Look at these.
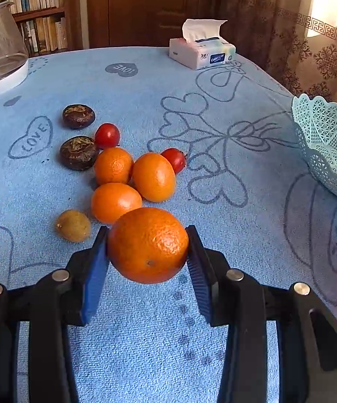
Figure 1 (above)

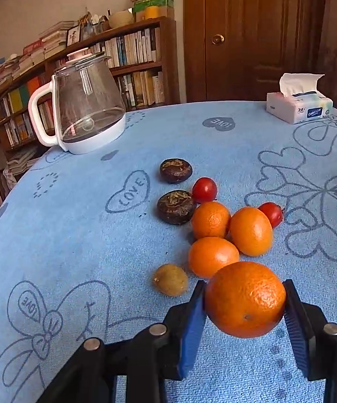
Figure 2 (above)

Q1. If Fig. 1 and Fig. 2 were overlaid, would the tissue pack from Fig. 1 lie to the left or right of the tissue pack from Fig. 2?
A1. left

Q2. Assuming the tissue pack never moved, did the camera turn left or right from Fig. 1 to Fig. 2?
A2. left

